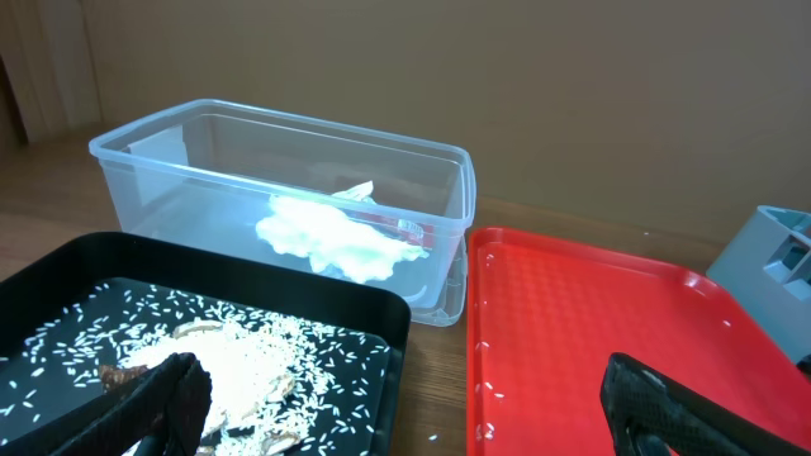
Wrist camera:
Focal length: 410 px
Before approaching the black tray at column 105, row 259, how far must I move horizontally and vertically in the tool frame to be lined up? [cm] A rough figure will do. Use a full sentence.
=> In the tool frame, pointing the fingers straight at the black tray at column 105, row 259 calls for a shift of 25 centimetres left and 10 centimetres down.
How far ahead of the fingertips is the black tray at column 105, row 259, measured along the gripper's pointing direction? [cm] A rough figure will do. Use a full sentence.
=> In the gripper's forward direction, the gap from the tips to the black tray measures 22 centimetres.
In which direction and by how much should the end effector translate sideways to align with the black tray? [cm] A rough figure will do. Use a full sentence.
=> The left/right displacement of the black tray relative to the tool tip is 25 centimetres left.
